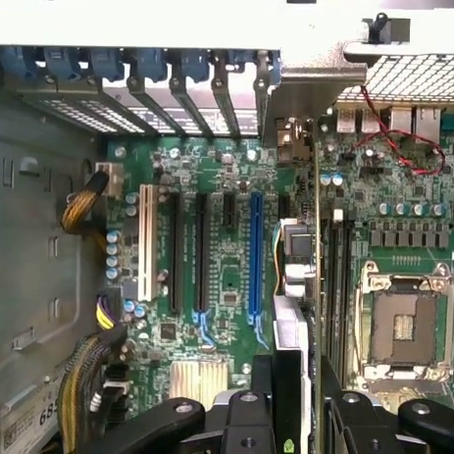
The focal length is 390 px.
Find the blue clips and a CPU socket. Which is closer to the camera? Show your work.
Blue clips: pixel (159, 67), depth ≈ 17.3 cm
CPU socket: pixel (404, 322), depth ≈ 29.7 cm
Compare the depths: 17.3 < 29.7
Answer: blue clips
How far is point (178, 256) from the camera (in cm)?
29.4
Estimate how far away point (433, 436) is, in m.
0.089
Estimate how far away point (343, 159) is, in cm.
27.9
